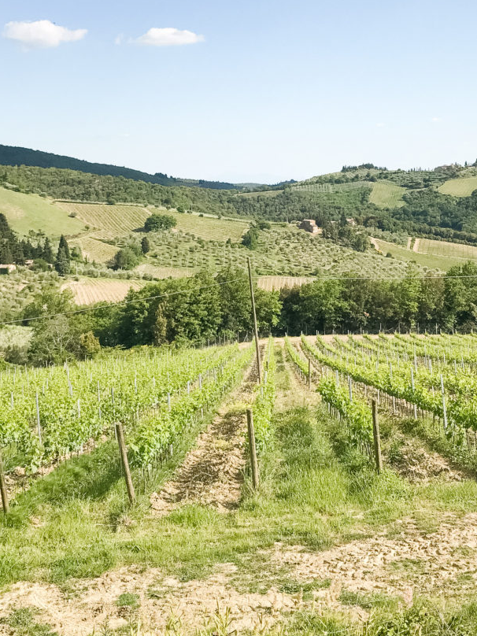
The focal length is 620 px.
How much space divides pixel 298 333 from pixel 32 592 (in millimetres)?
64373

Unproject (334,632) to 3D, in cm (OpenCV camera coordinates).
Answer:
(84, 273, 584)

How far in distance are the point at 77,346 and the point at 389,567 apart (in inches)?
2039

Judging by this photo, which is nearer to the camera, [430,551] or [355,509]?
[430,551]

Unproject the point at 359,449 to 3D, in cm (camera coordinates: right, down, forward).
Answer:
(275, 294, 1460)

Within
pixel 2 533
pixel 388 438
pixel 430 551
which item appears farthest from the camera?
pixel 388 438

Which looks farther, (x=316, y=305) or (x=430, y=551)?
(x=316, y=305)

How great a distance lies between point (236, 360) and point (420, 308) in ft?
114

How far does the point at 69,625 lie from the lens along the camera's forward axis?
7.18 metres

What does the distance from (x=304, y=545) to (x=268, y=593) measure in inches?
69.4

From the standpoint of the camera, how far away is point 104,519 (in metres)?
11.1

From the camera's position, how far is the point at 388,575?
8097mm

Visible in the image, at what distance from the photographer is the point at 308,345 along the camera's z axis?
5363cm

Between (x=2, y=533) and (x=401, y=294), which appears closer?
(x=2, y=533)

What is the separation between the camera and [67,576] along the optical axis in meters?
8.67

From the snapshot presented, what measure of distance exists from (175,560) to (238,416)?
497 inches

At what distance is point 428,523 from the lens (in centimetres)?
1012

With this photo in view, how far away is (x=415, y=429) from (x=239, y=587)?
33.6 ft

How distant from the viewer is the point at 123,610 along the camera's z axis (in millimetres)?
7472

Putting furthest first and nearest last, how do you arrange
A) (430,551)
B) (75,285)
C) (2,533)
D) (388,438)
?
1. (75,285)
2. (388,438)
3. (2,533)
4. (430,551)

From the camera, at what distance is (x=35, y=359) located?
174 feet

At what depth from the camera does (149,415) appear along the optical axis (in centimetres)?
1853

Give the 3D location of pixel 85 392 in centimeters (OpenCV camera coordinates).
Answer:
(-571, 267, 2339)
